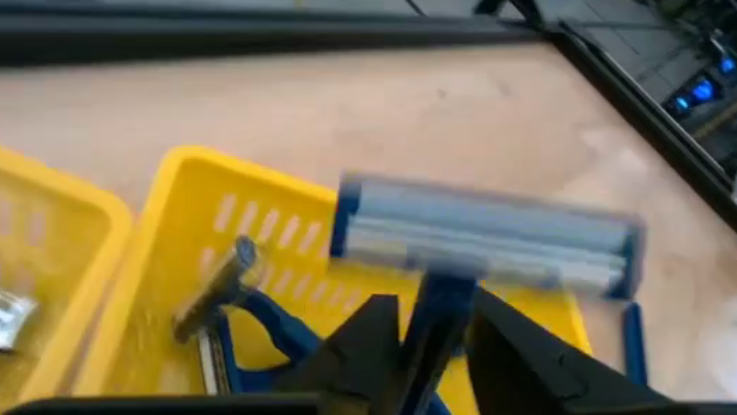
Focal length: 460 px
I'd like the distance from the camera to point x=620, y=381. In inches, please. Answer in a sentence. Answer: It's about 2.4 inches away.
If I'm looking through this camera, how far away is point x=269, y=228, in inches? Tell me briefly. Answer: About 5.4 inches.
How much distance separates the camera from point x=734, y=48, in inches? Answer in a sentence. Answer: It's 37.9 inches away.
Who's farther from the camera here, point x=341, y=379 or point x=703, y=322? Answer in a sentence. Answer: Point x=703, y=322 is deeper.
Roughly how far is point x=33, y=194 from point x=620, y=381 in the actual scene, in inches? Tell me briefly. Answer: Just about 5.1 inches.
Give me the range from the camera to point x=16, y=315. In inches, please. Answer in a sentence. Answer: The camera is 4.9 inches from point x=16, y=315.
